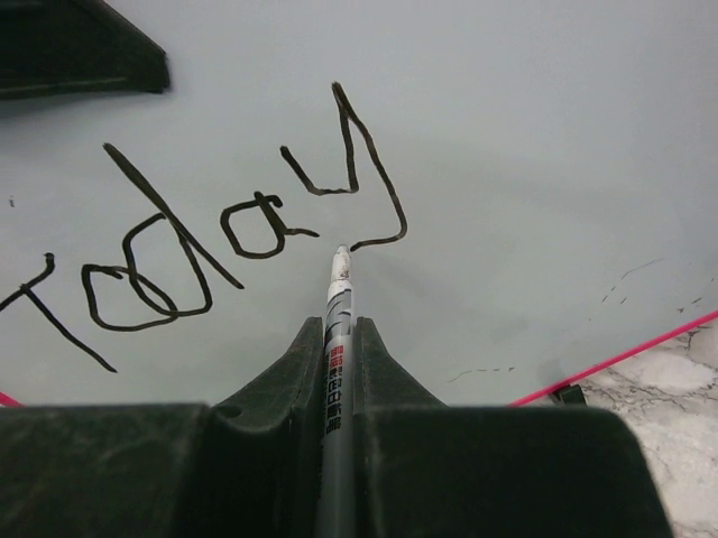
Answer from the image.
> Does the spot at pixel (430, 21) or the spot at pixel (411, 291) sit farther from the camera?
The spot at pixel (411, 291)
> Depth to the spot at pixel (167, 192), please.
Approx. 168 millimetres
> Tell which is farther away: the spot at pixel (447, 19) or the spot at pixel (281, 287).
The spot at pixel (281, 287)
